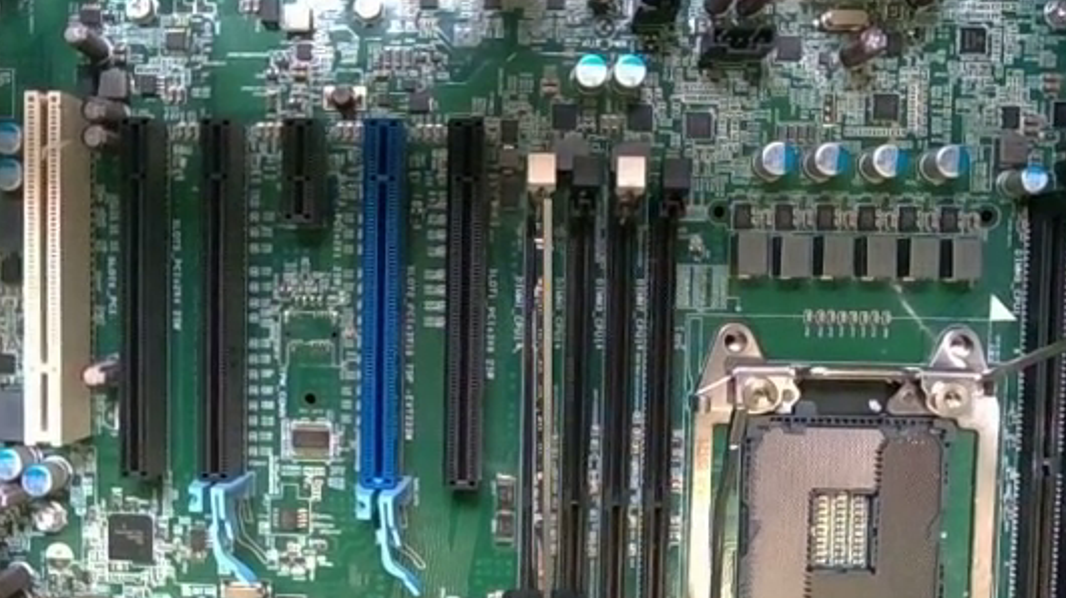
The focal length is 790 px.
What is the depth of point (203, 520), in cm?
20.5
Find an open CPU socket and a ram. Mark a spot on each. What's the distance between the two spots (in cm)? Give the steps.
Open CPU socket: pixel (842, 524), depth: about 19.8 cm
Ram: pixel (541, 374), depth: about 19.8 cm
Difference across the image: about 8.5 cm
Depth difference = 19.8 - 19.8 = 0.0 cm
Distance = sqrt(difference across the image^2 + depth difference^2) = sqrt(8.5^2 + 0.0^2) = 8.5 cm
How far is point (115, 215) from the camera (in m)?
0.202
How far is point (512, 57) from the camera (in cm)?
19.8
